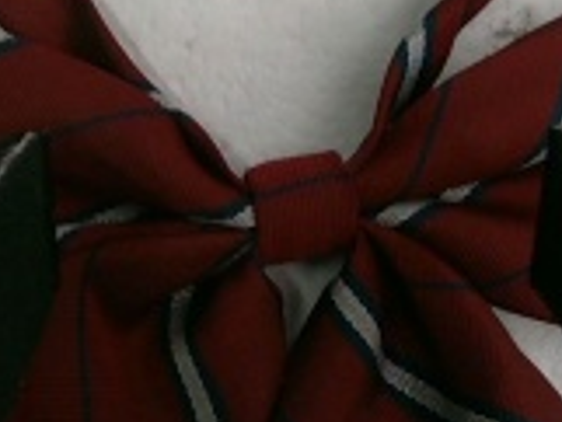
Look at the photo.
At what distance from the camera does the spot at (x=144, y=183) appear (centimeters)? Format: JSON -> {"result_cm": 9.7}
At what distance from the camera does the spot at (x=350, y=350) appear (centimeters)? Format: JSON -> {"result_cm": 10.0}
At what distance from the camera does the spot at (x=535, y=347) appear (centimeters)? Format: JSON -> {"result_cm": 12.7}
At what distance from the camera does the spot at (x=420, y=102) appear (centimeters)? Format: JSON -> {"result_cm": 12.1}
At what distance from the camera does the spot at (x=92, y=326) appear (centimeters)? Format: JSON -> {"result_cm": 9.7}
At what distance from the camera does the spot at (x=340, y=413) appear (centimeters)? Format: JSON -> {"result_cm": 9.9}
